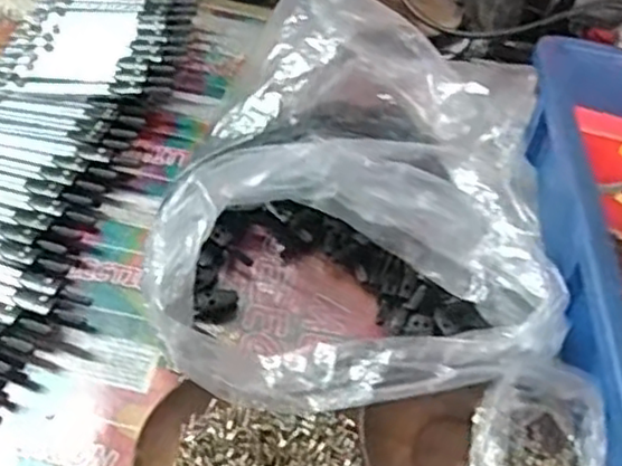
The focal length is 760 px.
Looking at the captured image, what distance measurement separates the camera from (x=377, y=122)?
21.48 inches

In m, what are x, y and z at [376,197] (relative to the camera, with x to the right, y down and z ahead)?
(0.037, -0.021, 0.442)

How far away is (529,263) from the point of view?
403 millimetres

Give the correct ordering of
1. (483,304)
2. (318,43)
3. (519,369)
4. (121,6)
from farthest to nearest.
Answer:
1. (121,6)
2. (318,43)
3. (483,304)
4. (519,369)

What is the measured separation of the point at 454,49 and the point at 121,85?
28.7 centimetres

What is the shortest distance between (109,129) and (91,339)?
152 millimetres

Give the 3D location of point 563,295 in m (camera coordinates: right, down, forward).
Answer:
(0.123, 0.031, 0.380)

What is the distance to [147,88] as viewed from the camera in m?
0.513

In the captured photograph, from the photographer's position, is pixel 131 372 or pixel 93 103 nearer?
pixel 131 372

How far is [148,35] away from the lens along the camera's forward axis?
0.550 meters

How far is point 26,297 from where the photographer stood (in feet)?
1.261

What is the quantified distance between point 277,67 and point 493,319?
0.692ft

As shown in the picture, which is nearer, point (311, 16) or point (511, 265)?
point (511, 265)

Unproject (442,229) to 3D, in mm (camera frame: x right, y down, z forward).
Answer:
(73, -2, 432)

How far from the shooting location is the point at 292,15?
51.8cm

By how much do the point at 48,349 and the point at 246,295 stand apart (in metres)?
0.113

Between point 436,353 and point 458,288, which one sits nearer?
point 436,353

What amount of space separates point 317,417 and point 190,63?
0.324m

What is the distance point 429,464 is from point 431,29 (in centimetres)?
39.3

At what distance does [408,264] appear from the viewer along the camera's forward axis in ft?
1.486

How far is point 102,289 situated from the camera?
421mm

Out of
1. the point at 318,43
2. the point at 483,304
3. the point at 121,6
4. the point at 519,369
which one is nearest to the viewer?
the point at 519,369

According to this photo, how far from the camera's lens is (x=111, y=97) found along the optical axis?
506mm
